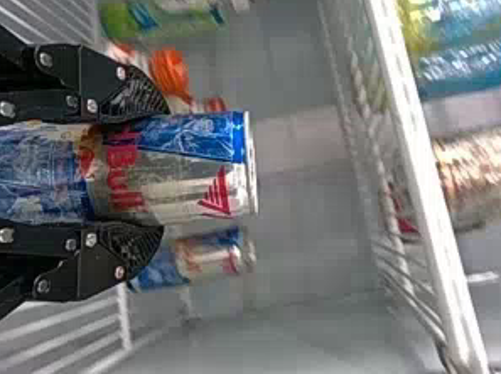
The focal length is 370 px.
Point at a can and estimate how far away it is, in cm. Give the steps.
Location: (203, 258)
Opposite edges: (186, 238), (194, 282)
Size in the image = √((194 - 186)² + (282 - 238)²) = 45 px
Real size ≈ 4.7 cm
Depth = focal length · real size / size in the image = 370 · 4.7 / 45 = 38.6 cm
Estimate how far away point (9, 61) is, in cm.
11.2
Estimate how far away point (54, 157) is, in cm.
16.3
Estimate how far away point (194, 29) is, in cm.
46.0
